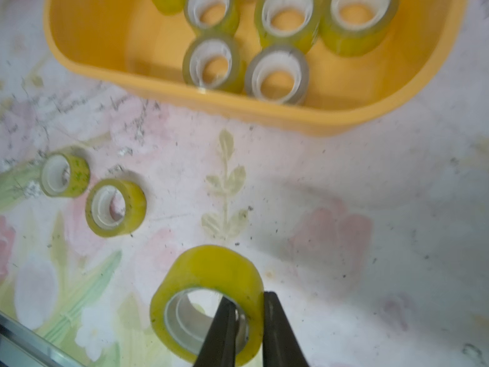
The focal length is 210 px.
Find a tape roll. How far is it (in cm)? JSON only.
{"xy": [109, 226], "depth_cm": 18.2}
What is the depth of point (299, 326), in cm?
15.6
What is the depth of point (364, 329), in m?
0.147
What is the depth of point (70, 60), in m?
0.142
